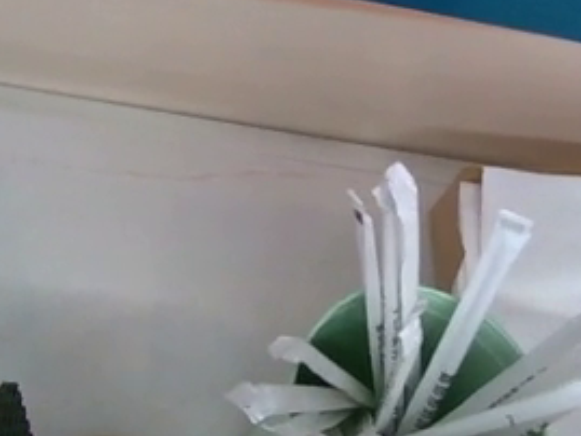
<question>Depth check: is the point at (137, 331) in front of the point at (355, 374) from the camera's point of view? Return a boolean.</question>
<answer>False</answer>
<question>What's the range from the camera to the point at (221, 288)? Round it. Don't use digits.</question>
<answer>Fifty-one centimetres.</answer>
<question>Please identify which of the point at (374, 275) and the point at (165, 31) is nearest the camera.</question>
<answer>The point at (374, 275).</answer>
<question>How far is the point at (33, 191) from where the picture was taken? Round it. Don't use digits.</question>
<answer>Fifty-one centimetres.</answer>
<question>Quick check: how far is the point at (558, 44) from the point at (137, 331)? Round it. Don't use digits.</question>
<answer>Twenty-nine centimetres.</answer>
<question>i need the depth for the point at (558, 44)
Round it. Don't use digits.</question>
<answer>Forty-seven centimetres.</answer>
